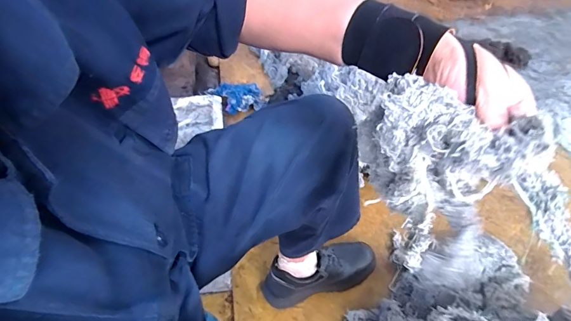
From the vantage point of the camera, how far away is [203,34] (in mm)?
375

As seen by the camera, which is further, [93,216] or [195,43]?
[195,43]

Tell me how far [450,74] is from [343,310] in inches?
25.73

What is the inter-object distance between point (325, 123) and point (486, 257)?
563 millimetres

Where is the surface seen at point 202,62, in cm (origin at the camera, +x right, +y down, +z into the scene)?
(-33.3, -39.2, 146.5)

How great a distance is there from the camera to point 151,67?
0.29 m

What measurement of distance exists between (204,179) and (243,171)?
0.05 meters

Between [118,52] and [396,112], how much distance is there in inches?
8.26

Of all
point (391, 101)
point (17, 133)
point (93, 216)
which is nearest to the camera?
point (17, 133)

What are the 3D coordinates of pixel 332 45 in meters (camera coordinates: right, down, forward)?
(0.045, -0.108, 0.346)

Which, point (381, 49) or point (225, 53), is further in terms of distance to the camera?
point (225, 53)

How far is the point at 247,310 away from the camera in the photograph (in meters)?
0.80

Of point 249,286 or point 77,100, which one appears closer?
point 77,100

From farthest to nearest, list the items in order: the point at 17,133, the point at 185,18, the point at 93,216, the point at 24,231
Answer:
1. the point at 185,18
2. the point at 93,216
3. the point at 17,133
4. the point at 24,231

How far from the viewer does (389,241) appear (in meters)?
0.93

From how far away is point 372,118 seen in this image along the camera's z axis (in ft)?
1.17

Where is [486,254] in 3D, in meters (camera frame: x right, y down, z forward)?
(0.452, 0.211, 0.822)

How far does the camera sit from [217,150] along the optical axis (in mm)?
508

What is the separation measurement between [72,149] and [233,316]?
0.65 metres

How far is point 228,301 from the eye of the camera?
817 mm

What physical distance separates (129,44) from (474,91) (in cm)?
26.1

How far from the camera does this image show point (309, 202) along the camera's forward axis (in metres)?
0.55

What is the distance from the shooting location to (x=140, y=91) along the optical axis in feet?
0.93
